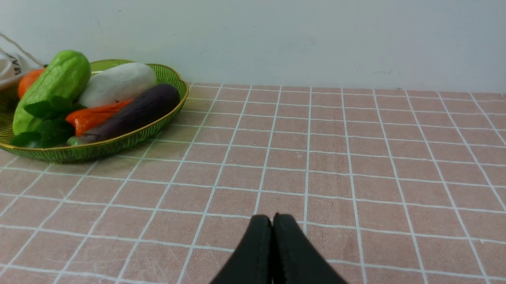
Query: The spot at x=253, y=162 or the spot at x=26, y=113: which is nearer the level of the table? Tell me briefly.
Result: The spot at x=253, y=162 is lower.
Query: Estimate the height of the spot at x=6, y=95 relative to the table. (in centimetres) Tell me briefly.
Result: Its height is 5.3 centimetres.
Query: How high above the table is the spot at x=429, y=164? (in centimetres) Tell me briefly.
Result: It's 0.0 centimetres up.
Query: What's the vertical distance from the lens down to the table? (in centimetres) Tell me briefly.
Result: It's 24.6 centimetres up.
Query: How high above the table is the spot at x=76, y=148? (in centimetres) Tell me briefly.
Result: Its height is 3.8 centimetres.
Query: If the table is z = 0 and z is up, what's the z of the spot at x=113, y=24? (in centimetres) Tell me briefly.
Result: It's 9.8 centimetres up.
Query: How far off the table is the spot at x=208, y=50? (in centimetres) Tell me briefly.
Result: It's 5.9 centimetres up.
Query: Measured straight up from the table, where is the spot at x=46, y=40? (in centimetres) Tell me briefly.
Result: It's 7.3 centimetres up.
